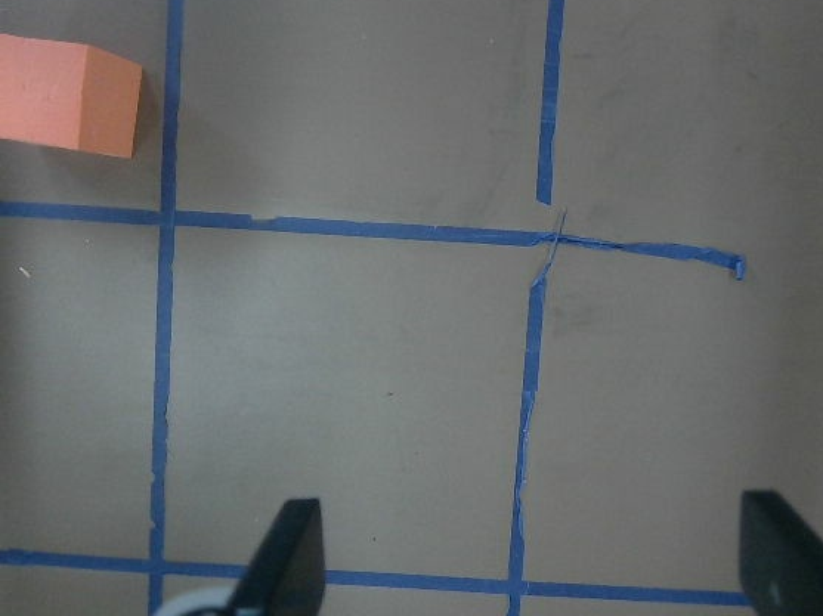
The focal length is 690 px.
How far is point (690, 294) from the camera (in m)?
0.451
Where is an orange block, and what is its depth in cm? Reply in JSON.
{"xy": [67, 92], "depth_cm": 38.1}
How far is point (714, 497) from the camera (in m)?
0.462
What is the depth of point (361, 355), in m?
0.453
